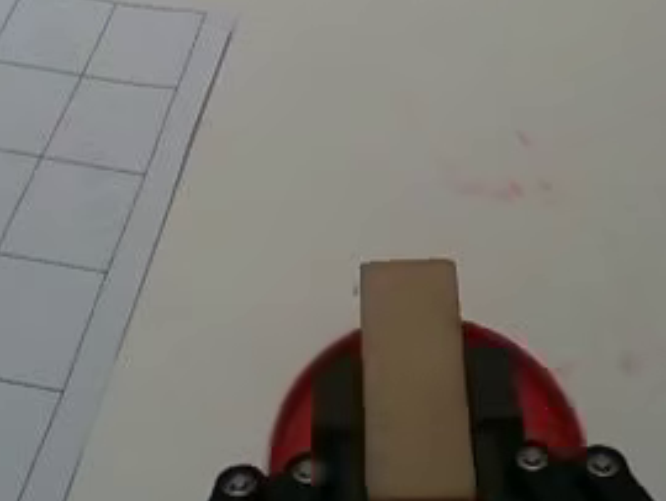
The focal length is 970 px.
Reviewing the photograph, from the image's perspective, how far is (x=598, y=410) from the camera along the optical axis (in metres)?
0.222

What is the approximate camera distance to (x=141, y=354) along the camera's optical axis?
225 millimetres

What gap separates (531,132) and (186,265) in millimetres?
99

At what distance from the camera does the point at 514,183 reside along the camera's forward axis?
253 mm

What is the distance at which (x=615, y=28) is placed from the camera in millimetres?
283

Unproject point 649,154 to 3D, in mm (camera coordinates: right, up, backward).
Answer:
(87, 26, -259)

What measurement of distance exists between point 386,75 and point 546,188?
56 millimetres

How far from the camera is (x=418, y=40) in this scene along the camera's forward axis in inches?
10.91

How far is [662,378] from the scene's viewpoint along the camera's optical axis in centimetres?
22.6

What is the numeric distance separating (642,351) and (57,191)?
0.147 metres

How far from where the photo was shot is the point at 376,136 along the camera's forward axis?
0.851 feet

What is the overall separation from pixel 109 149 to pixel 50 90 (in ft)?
0.087

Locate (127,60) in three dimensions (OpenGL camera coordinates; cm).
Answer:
(-5.7, 5.3, -26.7)

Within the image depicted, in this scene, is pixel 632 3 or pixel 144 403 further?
pixel 632 3

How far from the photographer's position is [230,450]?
218 millimetres

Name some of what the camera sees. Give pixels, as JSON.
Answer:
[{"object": "stamp", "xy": [413, 376]}]
